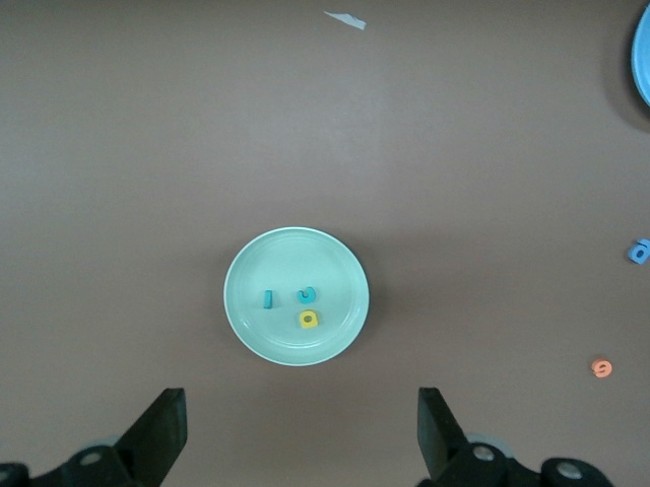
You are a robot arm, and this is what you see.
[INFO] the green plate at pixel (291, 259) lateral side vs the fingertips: left
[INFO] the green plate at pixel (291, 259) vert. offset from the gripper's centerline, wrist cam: up 0.5 inches
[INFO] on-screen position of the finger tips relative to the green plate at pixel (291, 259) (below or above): below
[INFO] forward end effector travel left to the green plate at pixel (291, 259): 15.2 inches
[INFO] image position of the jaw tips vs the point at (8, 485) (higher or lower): higher
